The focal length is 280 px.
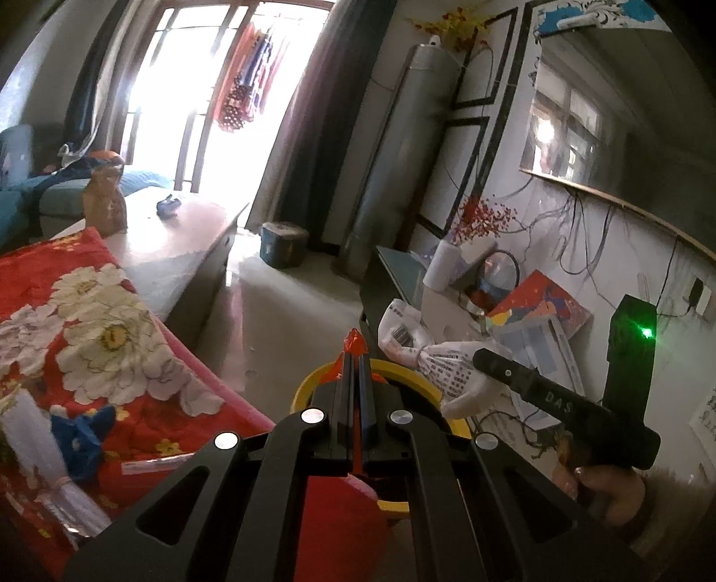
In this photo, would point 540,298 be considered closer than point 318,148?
Yes

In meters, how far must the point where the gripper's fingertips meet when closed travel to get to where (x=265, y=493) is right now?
0.087

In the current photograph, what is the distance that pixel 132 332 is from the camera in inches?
9.44

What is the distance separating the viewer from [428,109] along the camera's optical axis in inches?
57.49

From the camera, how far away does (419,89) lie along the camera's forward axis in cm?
135.2

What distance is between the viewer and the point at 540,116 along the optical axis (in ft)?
2.341

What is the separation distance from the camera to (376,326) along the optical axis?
115.7cm

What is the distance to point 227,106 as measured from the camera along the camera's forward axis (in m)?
2.044

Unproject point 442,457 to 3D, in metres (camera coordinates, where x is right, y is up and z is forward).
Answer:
(0.021, -0.041, 0.058)

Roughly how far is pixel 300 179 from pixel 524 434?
1879 millimetres

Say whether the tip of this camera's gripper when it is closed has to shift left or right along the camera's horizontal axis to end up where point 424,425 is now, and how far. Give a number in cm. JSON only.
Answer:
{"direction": "right", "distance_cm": 2.0}

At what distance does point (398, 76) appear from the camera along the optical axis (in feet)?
4.817

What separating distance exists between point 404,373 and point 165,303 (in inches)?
21.27

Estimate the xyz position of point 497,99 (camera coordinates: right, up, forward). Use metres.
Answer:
(0.770, 1.063, 1.078)

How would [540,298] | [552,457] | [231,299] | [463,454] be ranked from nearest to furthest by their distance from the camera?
[463,454]
[552,457]
[540,298]
[231,299]

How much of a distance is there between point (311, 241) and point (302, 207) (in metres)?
0.297

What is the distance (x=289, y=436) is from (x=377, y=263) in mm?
1209

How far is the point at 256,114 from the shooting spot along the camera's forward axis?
2.134m

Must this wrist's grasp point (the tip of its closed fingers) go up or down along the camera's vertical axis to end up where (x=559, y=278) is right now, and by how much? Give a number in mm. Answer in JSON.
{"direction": "up", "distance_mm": 85}

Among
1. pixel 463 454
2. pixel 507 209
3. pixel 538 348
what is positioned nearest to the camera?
pixel 463 454

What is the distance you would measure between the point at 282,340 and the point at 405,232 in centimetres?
116.3

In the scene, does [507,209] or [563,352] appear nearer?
[563,352]

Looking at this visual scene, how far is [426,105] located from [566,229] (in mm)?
1268

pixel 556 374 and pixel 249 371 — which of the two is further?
pixel 249 371

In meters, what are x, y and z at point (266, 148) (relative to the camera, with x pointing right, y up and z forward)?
(-0.863, 1.383, 2.257)

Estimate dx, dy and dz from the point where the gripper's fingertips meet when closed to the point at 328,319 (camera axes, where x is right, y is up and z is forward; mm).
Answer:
(-150, -100, 1312)

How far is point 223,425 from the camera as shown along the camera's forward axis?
0.208 meters
